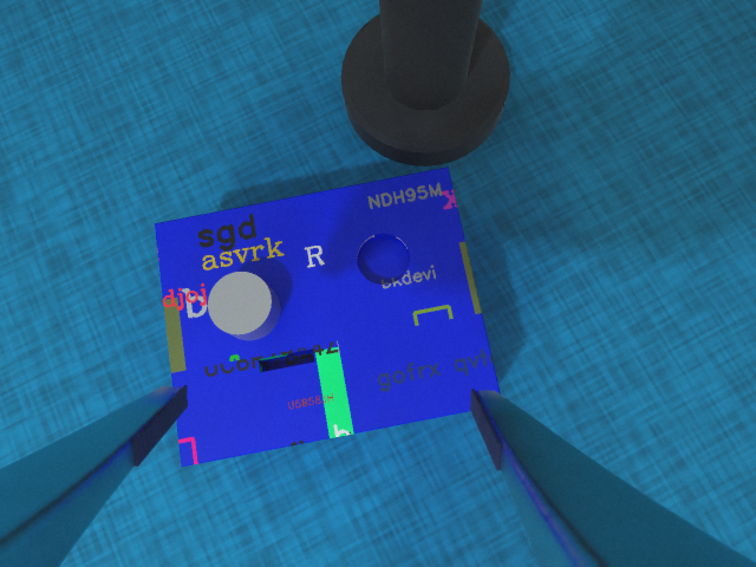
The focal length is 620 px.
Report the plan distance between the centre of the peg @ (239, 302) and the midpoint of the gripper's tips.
6 cm.
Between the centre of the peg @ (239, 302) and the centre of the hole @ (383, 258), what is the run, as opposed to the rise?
6 cm.
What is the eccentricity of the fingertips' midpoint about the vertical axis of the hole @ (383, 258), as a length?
6 cm.
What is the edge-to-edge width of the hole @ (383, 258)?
2 cm.
